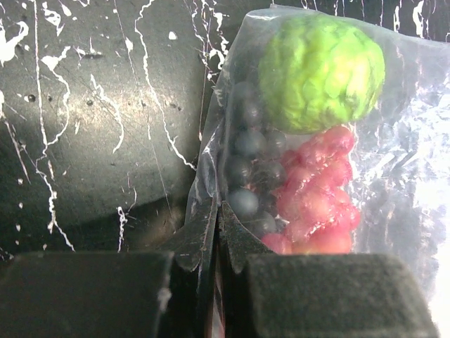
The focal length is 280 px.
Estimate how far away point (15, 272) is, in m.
0.032
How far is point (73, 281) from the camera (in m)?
0.031
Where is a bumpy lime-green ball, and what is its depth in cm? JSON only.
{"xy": [320, 68], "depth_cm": 14.5}
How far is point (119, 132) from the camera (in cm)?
14.8
